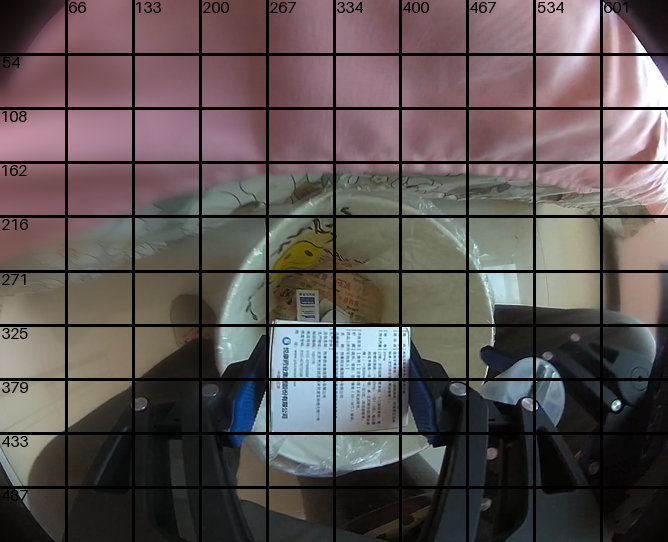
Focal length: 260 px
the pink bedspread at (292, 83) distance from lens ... 4.5 centimetres.
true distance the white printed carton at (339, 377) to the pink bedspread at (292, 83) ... 9.1 centimetres.
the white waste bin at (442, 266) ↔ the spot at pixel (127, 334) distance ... 57.1 centimetres.
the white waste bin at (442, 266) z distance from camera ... 24.4 centimetres.
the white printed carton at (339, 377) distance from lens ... 8.7 centimetres.
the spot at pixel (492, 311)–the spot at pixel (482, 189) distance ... 11.5 centimetres.
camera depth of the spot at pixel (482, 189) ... 19.7 centimetres.
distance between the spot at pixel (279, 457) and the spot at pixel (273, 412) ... 12.8 centimetres.
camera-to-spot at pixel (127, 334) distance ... 38.3 centimetres.
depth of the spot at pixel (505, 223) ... 59.4 centimetres.
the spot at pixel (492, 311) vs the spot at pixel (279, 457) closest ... The spot at pixel (279, 457).
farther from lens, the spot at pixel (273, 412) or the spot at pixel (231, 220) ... The spot at pixel (231, 220).
